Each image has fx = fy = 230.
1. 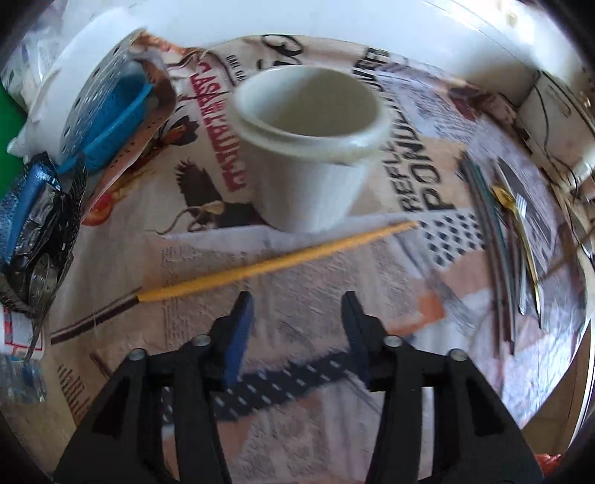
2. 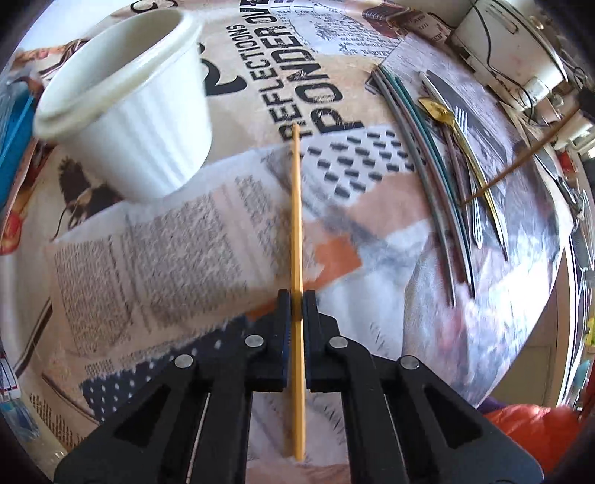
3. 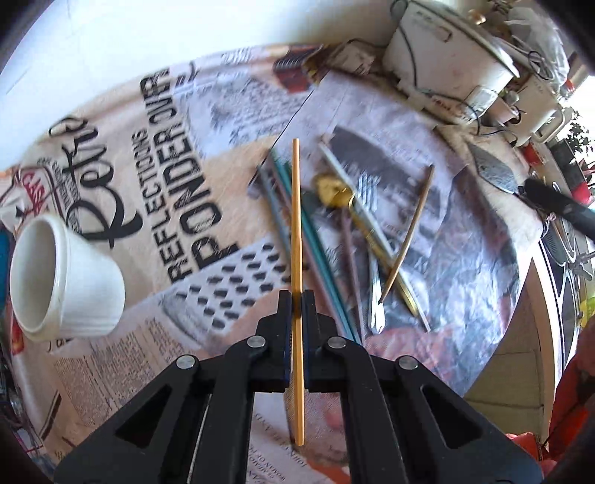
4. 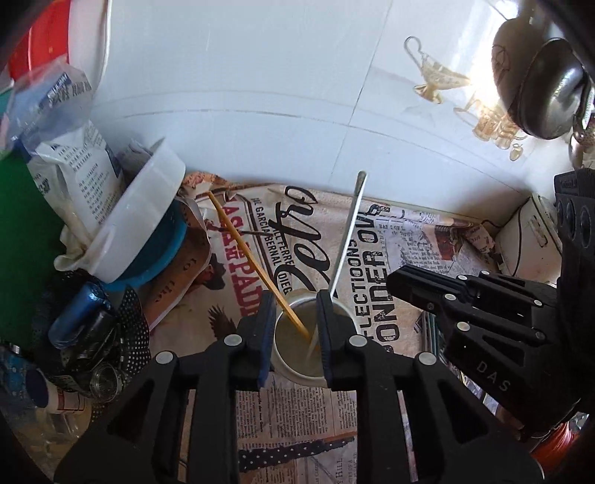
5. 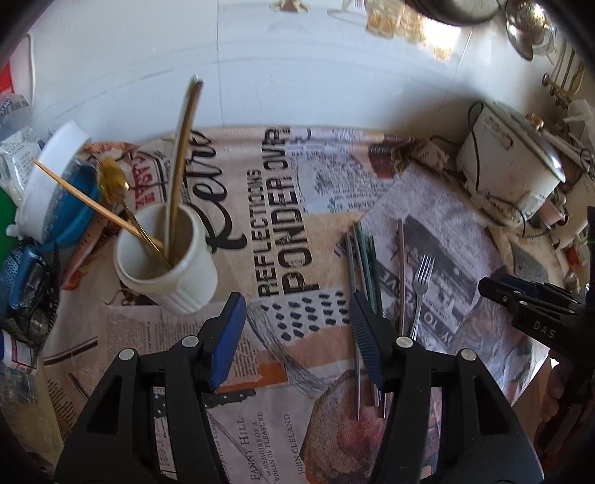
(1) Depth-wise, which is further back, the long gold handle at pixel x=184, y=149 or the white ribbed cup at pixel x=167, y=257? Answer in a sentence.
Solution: I'd go with the white ribbed cup.
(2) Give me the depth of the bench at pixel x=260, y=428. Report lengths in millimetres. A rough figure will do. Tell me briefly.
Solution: About 171 mm.
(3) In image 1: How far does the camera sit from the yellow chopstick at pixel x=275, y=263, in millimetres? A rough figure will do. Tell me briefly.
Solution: Roughly 163 mm.
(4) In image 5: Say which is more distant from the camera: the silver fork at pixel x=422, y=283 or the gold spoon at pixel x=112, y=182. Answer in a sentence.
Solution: The silver fork is farther.
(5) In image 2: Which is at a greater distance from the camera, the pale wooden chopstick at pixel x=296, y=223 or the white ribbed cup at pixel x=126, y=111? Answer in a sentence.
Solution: The pale wooden chopstick is the more distant one.
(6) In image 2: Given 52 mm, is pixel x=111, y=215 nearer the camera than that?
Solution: no
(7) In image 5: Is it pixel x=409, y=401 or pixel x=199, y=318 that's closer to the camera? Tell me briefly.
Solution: Pixel x=409, y=401.
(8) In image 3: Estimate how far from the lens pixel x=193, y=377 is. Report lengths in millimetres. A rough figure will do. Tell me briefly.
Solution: 60 mm or so.
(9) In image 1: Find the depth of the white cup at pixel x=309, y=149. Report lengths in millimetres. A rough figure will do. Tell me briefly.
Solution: Looks like 89 mm.
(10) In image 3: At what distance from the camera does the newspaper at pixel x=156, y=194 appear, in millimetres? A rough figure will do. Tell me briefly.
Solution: 201 mm.
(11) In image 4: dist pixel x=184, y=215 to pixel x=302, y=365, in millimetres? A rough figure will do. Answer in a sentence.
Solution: They're about 228 mm apart.
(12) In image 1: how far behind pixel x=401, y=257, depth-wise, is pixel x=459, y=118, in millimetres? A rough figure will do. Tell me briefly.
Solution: 104 mm farther.
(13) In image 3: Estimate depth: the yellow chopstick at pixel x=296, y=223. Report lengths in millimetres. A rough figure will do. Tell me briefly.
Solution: 135 mm, roughly.
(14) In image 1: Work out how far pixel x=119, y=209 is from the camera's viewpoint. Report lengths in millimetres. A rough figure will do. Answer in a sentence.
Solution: I'd say 174 mm.
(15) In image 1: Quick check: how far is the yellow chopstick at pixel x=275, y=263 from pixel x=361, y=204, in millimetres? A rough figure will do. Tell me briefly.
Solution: 87 mm or so.
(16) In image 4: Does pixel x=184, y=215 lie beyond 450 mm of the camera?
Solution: no
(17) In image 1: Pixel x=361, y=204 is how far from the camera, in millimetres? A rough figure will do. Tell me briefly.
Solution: About 188 mm.
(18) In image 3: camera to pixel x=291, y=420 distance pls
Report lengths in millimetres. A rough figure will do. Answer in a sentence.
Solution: That's 154 mm.
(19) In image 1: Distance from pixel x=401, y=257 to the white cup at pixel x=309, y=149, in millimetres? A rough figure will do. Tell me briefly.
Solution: Close to 124 mm.
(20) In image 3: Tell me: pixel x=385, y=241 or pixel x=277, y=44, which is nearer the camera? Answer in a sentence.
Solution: Pretty sure it's pixel x=385, y=241.
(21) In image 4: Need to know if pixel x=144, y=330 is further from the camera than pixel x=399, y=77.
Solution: no
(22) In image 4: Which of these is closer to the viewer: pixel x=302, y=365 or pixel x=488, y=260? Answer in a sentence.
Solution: Pixel x=302, y=365 is in front.
